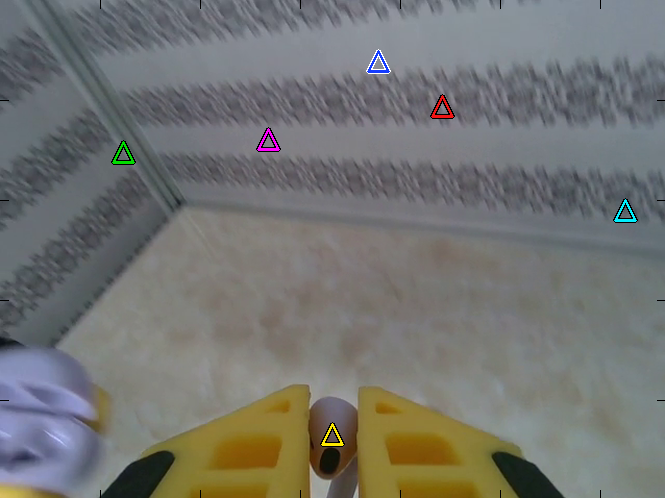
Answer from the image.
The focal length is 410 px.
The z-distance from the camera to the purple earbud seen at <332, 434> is 8.2 cm.
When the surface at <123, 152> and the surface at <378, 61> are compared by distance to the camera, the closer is the surface at <378, 61>.
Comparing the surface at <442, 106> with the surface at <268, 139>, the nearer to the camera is the surface at <442, 106>.
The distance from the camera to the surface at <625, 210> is 50.5 cm.
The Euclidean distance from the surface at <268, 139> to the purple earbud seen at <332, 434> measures 64.2 cm.
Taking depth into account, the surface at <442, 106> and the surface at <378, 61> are 9.7 cm apart.
